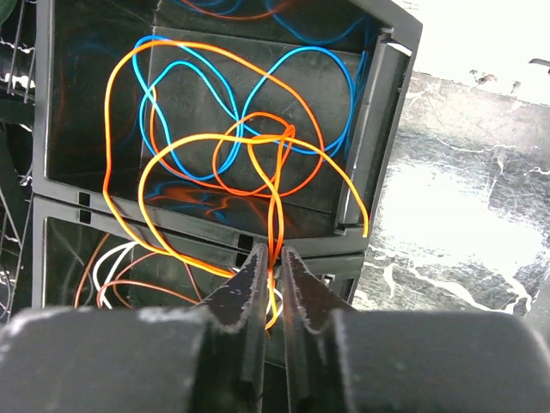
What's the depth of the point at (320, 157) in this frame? 21.2 cm
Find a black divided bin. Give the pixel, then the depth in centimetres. (391, 60), 16.2 cm
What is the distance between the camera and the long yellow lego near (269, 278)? not in this picture
